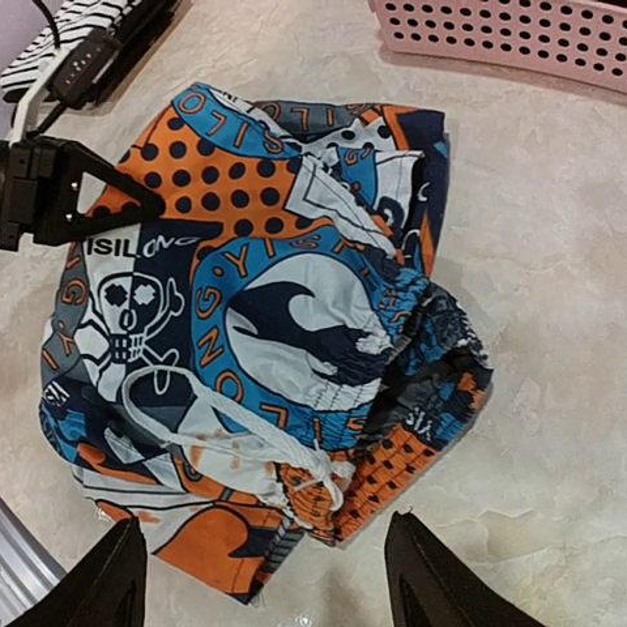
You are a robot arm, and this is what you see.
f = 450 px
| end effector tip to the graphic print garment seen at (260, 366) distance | 13.1 cm |
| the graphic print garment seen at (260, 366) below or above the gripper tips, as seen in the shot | above |
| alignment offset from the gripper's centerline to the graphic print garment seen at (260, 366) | left by 0.1 cm, then down by 3.1 cm |
